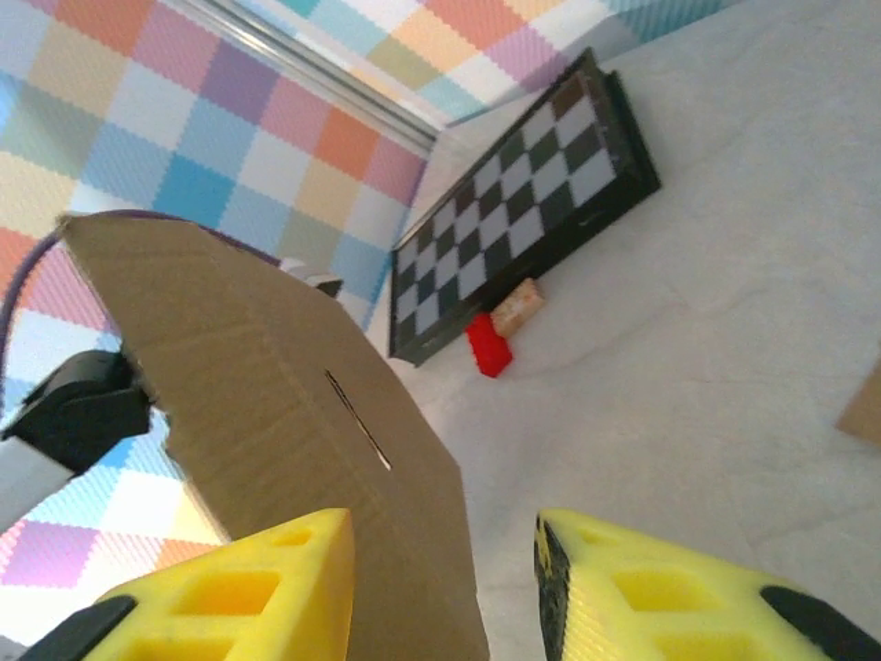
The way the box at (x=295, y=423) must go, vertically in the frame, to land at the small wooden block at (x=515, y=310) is up.
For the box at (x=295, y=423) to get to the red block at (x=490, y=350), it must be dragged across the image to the right.
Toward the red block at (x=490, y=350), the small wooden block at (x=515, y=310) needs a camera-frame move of 24 mm to the left, 39 mm down and 2 mm forward.
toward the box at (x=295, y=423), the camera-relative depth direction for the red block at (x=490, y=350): closer
